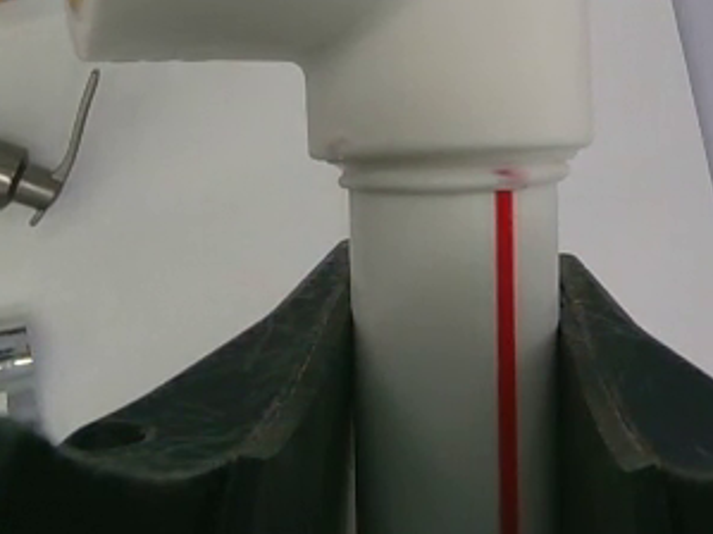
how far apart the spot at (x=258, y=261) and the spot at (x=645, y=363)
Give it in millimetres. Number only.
425
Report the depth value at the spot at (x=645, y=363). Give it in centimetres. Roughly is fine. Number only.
9
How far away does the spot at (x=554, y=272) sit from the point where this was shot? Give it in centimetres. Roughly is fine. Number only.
11
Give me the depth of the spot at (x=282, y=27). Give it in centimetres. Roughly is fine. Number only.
9
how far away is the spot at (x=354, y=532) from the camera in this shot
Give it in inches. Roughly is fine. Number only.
5
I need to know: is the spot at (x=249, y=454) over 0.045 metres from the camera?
yes
